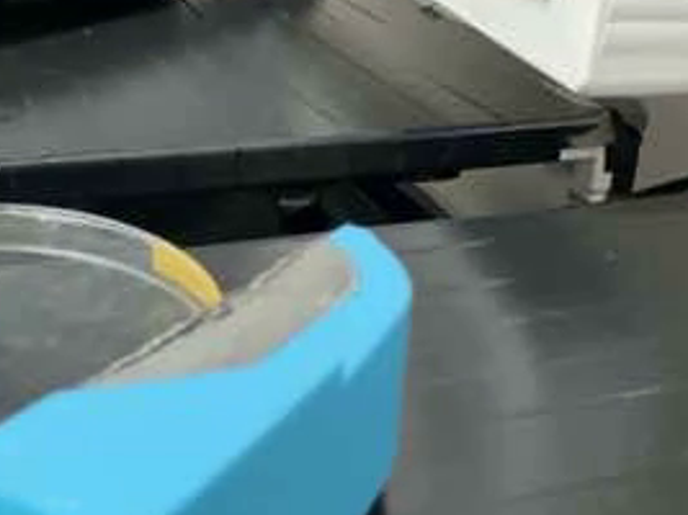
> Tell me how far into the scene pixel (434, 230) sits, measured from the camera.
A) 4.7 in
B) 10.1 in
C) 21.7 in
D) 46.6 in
B)
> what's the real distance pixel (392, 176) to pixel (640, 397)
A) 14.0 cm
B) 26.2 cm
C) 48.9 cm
A)
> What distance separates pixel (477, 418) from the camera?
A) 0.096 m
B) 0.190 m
B)
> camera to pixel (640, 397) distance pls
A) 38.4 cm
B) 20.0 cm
B)
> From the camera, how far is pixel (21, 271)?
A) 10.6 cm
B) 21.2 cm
B)
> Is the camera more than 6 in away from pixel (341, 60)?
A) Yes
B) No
A)
